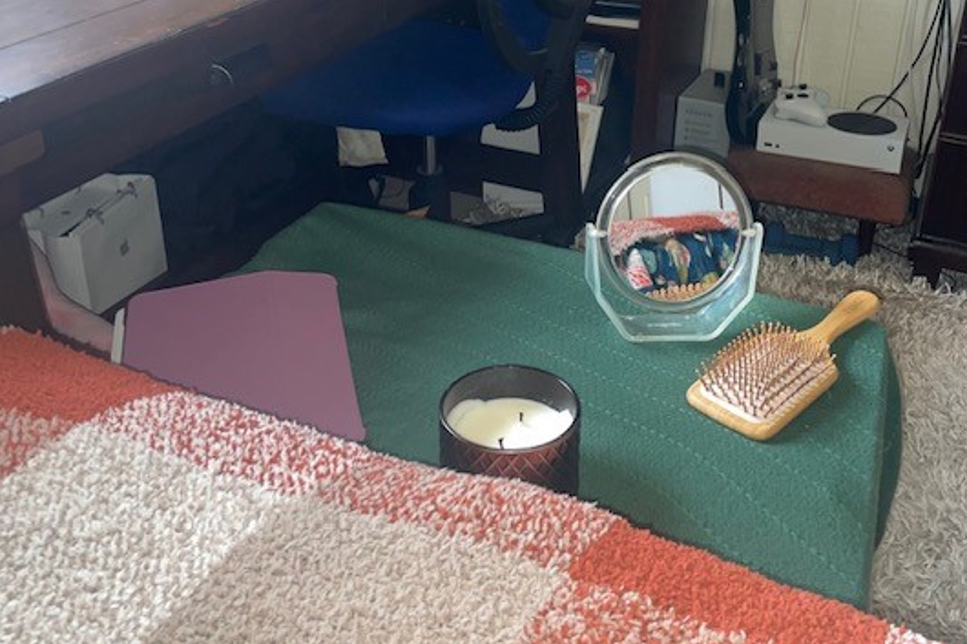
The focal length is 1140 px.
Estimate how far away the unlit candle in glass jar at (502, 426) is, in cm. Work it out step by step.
Opposite edges: (445, 422), (574, 422)
Real span across the view ~ 11.1 cm
Span in pixels = 574 - 445 = 129 px
Distance from the camera = focal length * real span / span in pixels = 1140 * 11.1 / 129 = 98.1 cm
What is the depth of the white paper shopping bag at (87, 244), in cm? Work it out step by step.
Opposite edges: (36, 247), (155, 183)
Real span across the view ~ 22.4 cm
Span in pixels = sqrt((155 - 36)**2 + (247 - 183)**2) = 135 px
Distance from the camera = focal length * real span / span in pixels = 1140 * 22.4 / 135 = 189.2 cm
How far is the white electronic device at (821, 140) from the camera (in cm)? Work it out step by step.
Opposite edges: (759, 124), (904, 148)
Real span across the view ~ 28.7 cm
Span in pixels = sqrt((904 - 759)**2 + (148 - 124)**2) = 147 px
Distance from the camera = focal length * real span / span in pixels = 1140 * 28.7 / 147 = 222.6 cm
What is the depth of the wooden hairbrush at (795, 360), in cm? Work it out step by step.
Opposite edges: (718, 423), (865, 290)
Real span across the view ~ 19.5 cm
Span in pixels = sqrt((865 - 718)**2 + (423 - 290)**2) = 198 px
Distance from the camera = focal length * real span / span in pixels = 1140 * 19.5 / 198 = 112.3 cm
